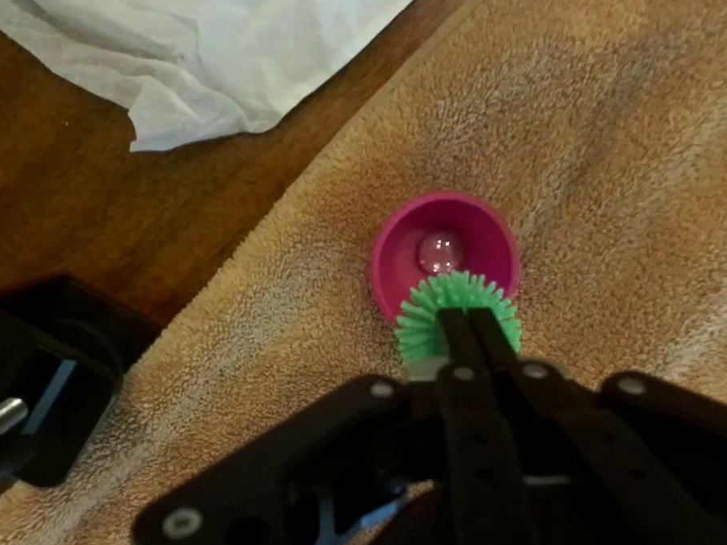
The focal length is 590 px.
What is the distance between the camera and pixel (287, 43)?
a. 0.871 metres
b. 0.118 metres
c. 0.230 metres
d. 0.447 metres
c.
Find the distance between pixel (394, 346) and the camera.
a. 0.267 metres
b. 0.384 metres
a.
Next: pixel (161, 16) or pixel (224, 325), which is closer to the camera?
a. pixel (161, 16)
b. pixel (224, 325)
a.
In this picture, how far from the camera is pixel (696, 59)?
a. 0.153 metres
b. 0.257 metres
b.
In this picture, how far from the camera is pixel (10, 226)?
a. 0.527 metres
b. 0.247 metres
b.
